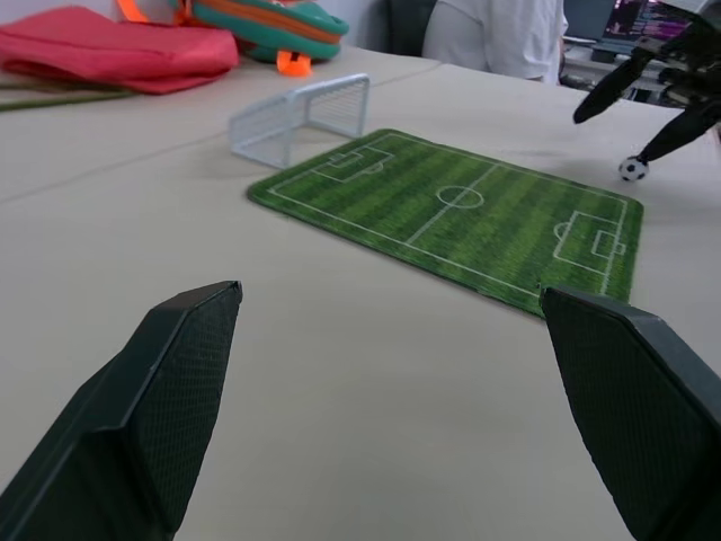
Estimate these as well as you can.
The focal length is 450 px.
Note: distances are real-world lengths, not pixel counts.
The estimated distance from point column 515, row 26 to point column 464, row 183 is 86.3 centimetres.
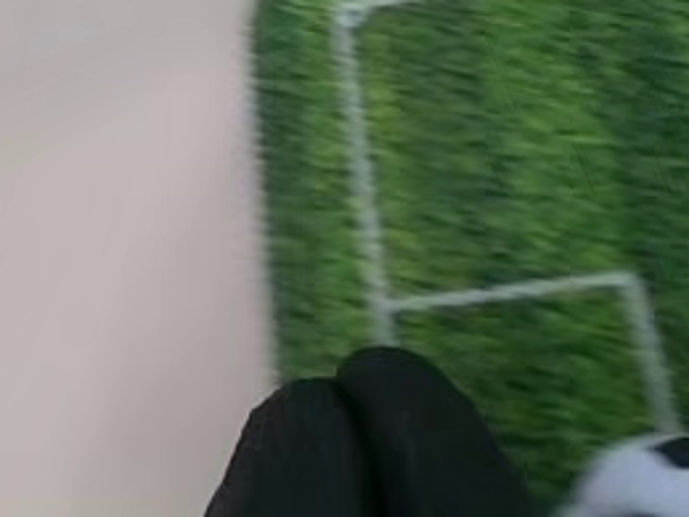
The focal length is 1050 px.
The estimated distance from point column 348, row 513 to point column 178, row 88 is 8.9 centimetres.
